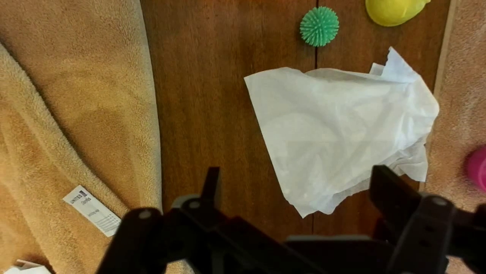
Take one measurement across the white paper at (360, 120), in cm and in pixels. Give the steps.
Actual size ≈ 19.4 cm
Edges: (268, 151), (433, 97)
Apparent size = √((433 - 268)² + (151 - 97)²) = 174 px
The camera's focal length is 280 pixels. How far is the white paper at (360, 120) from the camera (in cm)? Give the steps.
Depth = focal length · actual size / apparent size = 280 · 19.4 / 174 = 31.2 cm
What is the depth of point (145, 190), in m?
0.343
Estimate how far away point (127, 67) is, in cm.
31.7
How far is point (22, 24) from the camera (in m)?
0.304
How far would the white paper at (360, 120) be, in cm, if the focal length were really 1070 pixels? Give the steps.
Depth = focal length · actual size / apparent size = 1070 · 19.4 / 174 = 119.3 cm
